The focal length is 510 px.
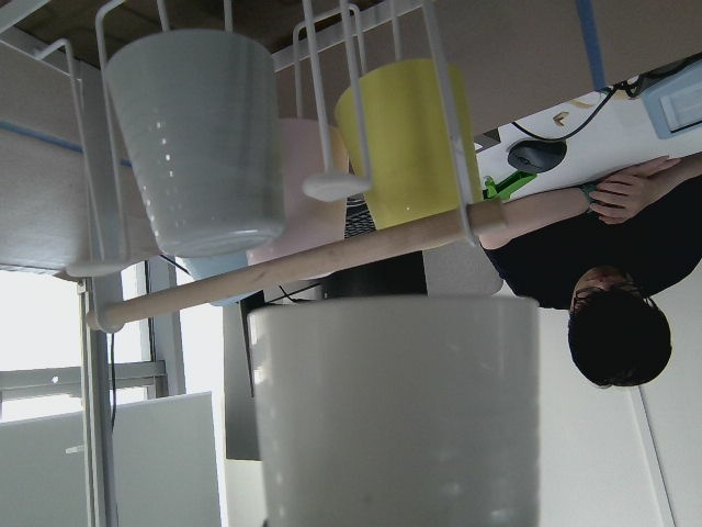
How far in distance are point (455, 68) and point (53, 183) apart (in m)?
0.416

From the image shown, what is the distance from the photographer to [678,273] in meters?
1.185

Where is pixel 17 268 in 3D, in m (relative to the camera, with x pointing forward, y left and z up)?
(0.734, 0.487, -0.010)

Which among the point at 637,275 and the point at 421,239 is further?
the point at 637,275

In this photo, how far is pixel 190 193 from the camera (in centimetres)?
20.6

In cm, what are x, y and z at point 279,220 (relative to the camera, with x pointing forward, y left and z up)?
(22.7, 3.3, 1.9)

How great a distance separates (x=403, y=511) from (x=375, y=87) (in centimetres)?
22.3

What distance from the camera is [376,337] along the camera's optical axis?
7.9 centimetres

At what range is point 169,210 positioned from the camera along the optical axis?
210 millimetres

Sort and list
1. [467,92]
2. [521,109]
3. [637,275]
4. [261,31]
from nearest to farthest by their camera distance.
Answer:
[261,31]
[467,92]
[521,109]
[637,275]

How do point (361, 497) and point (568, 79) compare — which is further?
point (568, 79)

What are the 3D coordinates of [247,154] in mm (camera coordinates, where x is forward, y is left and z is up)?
(212, 44, 45)

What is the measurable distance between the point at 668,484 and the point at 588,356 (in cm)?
136.2

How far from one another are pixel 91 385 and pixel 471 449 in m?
0.831

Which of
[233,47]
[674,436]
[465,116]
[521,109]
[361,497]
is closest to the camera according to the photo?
[361,497]

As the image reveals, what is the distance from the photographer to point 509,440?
0.294ft

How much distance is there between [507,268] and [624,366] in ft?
1.112

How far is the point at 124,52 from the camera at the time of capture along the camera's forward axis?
0.205m

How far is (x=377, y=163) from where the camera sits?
0.263 m

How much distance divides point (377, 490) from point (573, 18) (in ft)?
1.285

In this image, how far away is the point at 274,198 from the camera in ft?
0.736

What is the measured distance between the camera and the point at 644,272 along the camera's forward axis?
1.181 m

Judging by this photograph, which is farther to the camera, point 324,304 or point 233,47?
point 233,47
